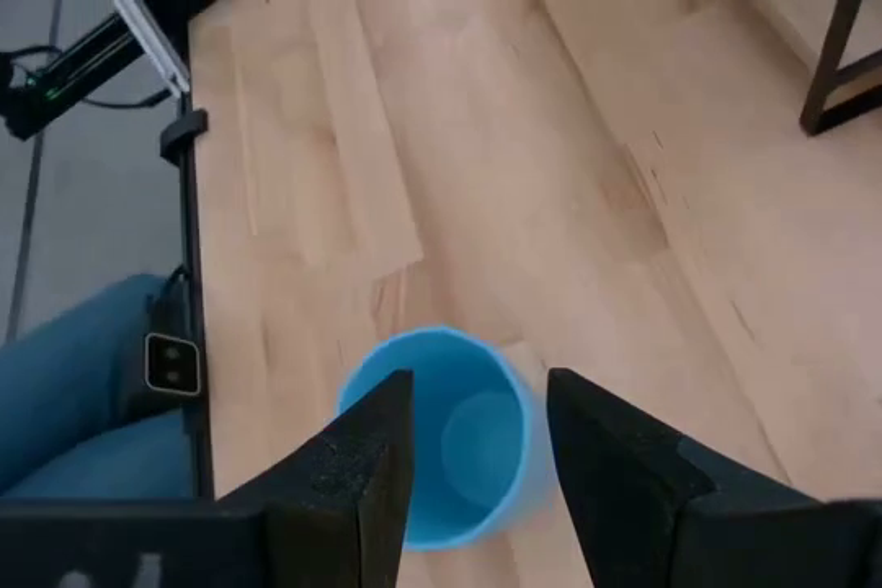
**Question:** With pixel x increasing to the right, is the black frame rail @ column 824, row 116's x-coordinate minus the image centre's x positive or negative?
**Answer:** Positive

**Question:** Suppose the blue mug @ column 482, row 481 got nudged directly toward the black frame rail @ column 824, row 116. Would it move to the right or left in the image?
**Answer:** Right

